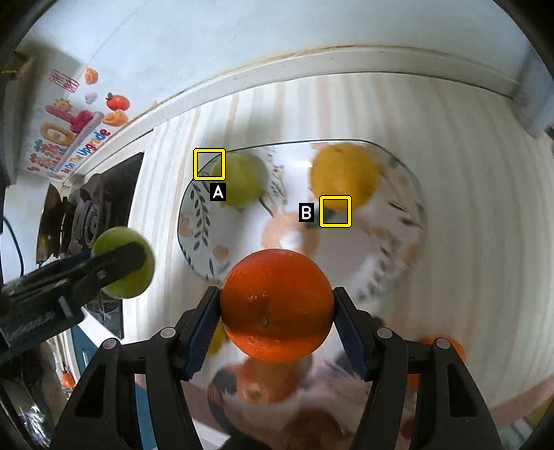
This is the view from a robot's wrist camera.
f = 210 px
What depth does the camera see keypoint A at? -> 0.263 m.
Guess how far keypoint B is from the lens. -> 0.214 m.
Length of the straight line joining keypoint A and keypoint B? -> 0.169 m.
